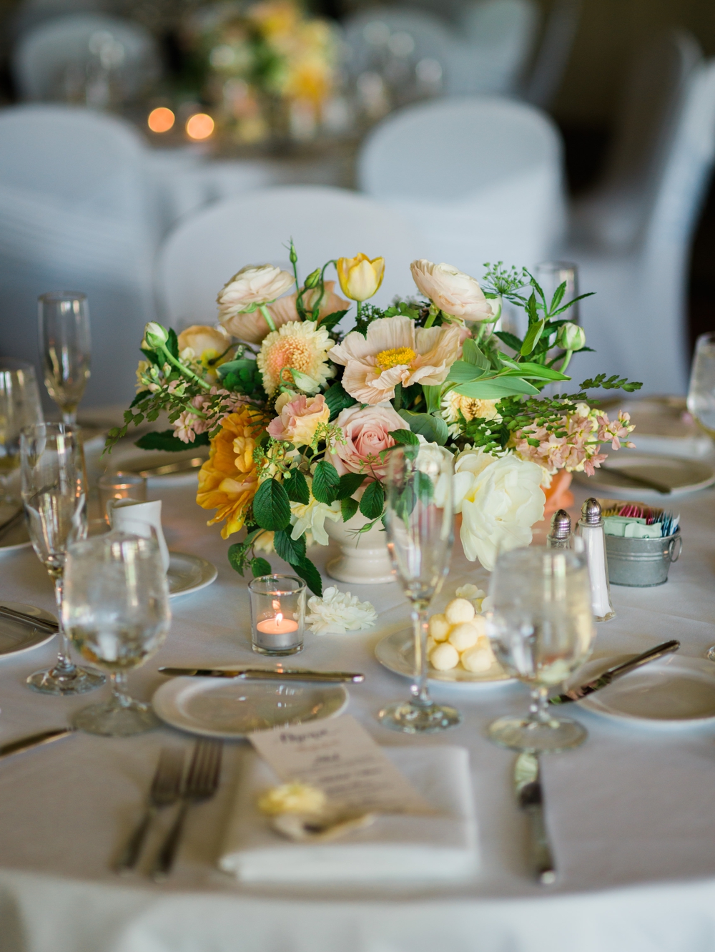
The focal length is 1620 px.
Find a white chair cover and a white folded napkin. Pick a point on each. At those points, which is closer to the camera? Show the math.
White chair cover: pixel (269, 243), depth ≈ 253.2 cm
White folded napkin: pixel (370, 843), depth ≈ 106.3 cm
Compare the depths: 106.3 < 253.2
Closer: white folded napkin
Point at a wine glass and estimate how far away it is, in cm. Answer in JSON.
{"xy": [418, 566], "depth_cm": 123.1}
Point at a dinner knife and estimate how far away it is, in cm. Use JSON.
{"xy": [262, 673], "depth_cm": 130.9}
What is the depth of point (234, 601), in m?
1.494
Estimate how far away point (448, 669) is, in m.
1.313
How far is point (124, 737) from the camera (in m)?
1.229
